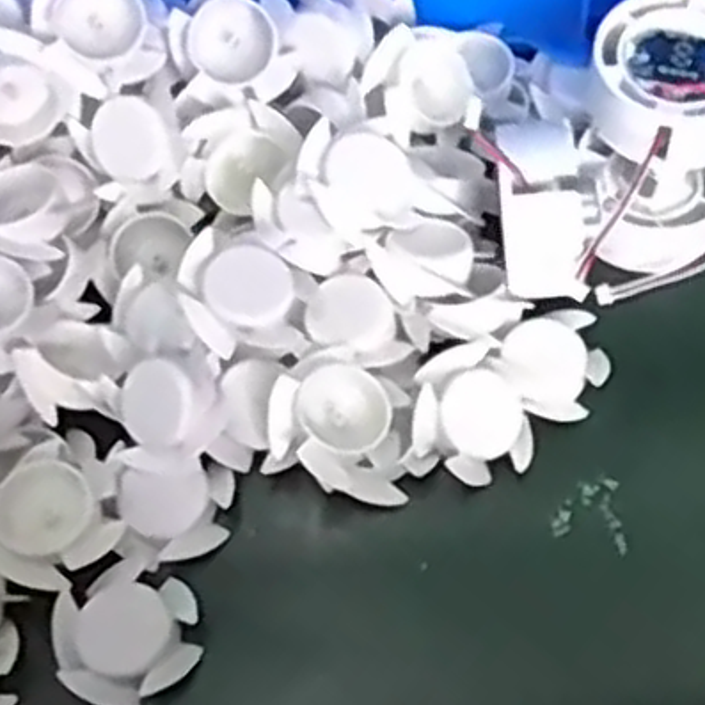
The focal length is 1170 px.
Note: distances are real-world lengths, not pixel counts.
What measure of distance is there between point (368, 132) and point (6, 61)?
0.375ft

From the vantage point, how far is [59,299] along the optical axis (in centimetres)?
37.1

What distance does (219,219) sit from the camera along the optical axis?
0.384 metres

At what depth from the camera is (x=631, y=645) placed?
0.334 metres

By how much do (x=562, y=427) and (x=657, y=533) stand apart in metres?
0.044

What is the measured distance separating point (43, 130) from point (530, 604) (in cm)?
21.7

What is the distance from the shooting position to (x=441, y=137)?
0.385 meters

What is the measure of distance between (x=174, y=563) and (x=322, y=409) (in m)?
0.063

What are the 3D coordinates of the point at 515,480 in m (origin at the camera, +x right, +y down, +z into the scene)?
(0.050, 0.039, 0.353)

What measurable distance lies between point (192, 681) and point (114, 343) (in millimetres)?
104

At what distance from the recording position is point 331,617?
13.37 inches

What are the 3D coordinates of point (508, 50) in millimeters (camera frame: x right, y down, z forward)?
(54, -103, 403)

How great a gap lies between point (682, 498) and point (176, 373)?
157 mm

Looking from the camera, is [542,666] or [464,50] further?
[464,50]

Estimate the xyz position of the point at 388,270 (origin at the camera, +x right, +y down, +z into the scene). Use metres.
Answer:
(0.011, -0.025, 0.365)

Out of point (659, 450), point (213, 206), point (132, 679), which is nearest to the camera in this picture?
point (132, 679)

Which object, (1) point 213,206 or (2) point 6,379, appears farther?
(1) point 213,206

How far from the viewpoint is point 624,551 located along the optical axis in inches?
13.57

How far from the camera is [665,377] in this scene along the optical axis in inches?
14.43

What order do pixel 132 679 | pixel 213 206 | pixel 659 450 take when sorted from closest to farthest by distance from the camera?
pixel 132 679, pixel 659 450, pixel 213 206

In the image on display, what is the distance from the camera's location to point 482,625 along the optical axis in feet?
1.115

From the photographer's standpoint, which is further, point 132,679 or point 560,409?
point 560,409

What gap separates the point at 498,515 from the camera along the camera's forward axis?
1.151 ft
